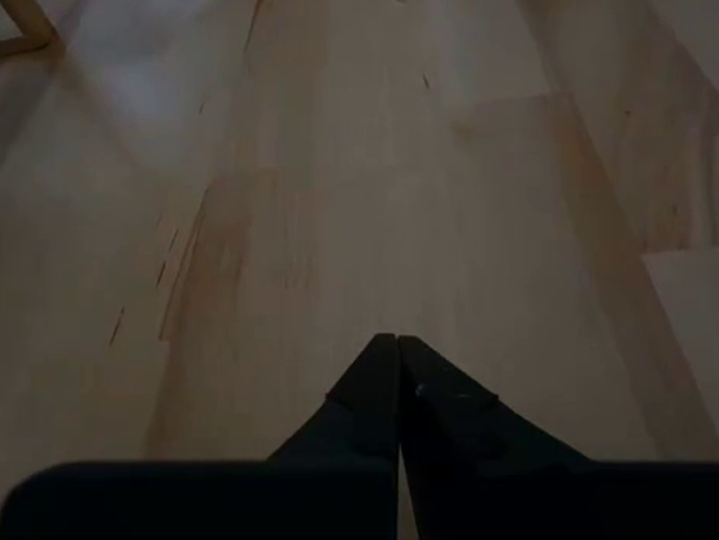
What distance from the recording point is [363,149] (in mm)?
191

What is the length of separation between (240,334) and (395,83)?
0.127 meters

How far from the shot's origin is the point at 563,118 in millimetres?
181

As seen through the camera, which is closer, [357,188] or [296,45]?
[357,188]

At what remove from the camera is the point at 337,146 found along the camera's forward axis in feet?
0.642

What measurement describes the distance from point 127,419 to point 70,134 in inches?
6.38

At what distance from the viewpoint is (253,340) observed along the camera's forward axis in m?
0.149

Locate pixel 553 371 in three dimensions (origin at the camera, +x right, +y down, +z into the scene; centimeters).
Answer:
(4.9, 2.6, 12.7)

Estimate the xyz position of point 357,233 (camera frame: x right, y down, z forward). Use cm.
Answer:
(-0.1, -1.2, 16.7)

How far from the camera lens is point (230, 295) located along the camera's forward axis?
161 mm

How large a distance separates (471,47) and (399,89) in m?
0.039

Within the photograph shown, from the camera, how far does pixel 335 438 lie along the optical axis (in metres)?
0.063

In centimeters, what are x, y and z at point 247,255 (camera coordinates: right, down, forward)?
(-3.8, -0.5, 17.0)

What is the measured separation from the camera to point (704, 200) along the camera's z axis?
148mm

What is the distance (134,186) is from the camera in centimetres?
20.4

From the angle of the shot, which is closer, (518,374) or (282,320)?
(518,374)

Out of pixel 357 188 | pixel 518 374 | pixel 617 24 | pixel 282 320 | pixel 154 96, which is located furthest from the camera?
pixel 154 96

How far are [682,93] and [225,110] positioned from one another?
181 millimetres

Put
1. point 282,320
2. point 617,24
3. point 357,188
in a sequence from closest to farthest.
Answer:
point 282,320 → point 357,188 → point 617,24

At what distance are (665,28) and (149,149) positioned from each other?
0.721 feet

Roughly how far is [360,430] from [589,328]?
9.1 cm

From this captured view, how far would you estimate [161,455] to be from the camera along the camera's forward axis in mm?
133

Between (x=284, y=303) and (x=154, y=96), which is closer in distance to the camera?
(x=284, y=303)
